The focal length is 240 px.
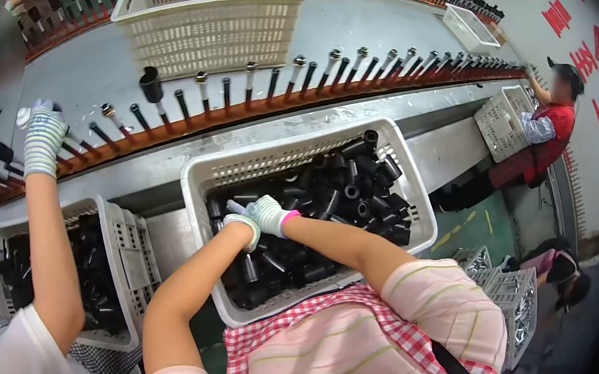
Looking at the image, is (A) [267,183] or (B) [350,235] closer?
(B) [350,235]

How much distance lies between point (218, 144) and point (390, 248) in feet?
1.494

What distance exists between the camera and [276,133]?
62.0cm

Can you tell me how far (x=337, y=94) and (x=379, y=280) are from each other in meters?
0.530

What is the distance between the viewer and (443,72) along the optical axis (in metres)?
0.794

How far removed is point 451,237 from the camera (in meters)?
1.656

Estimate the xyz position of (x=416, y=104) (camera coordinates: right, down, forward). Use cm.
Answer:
(44.3, -28.8, 78.8)

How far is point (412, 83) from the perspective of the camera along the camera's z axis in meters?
0.797

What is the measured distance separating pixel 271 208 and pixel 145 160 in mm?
336

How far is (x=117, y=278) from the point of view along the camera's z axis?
1.126 ft

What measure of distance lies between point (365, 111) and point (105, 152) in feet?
2.468

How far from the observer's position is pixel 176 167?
52.8cm

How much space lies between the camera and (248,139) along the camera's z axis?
602 millimetres

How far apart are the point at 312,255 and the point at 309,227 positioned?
105 mm

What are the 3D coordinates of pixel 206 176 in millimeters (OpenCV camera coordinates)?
(-217, -23, 540)

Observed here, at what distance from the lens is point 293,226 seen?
1.669 ft

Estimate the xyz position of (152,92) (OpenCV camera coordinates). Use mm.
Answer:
(-258, -167, 352)

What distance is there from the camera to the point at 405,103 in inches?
30.49

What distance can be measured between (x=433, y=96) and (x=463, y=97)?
23.4 cm
